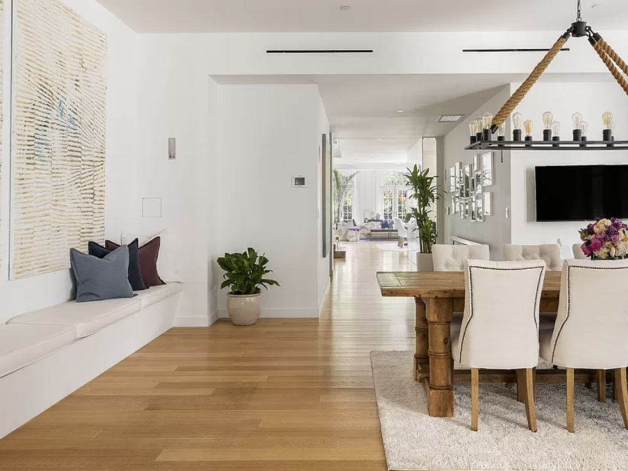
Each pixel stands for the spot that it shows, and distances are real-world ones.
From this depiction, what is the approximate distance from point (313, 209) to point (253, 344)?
1.74 m

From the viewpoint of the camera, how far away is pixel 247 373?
3828 mm

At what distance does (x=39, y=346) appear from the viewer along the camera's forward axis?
2.98 meters

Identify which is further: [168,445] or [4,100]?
[4,100]

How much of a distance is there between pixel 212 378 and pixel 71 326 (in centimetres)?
100

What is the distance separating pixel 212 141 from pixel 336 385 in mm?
3159

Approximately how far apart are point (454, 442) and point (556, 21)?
4.20m

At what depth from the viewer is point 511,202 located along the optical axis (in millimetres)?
5565

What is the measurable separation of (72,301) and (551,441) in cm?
355

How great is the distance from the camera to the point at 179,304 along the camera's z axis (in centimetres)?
550

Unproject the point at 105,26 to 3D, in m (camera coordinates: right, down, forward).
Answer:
(-1.90, -1.92, 4.75)

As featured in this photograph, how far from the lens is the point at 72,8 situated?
13.7ft

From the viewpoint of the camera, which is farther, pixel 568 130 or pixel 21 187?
pixel 568 130

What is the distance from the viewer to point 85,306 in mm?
3889

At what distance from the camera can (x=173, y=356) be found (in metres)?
4.36

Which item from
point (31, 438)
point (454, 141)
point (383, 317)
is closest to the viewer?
point (31, 438)

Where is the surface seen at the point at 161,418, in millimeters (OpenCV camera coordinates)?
(-869, 1048, 3038)

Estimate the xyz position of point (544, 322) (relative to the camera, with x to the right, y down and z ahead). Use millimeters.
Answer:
(1530, 573, 3299)

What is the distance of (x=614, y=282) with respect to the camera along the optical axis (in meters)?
2.56

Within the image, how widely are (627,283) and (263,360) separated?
8.80 feet

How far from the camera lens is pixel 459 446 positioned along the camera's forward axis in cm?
254

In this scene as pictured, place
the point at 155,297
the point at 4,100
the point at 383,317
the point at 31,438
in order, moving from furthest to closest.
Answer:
the point at 383,317 → the point at 155,297 → the point at 4,100 → the point at 31,438

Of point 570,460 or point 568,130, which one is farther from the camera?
point 568,130
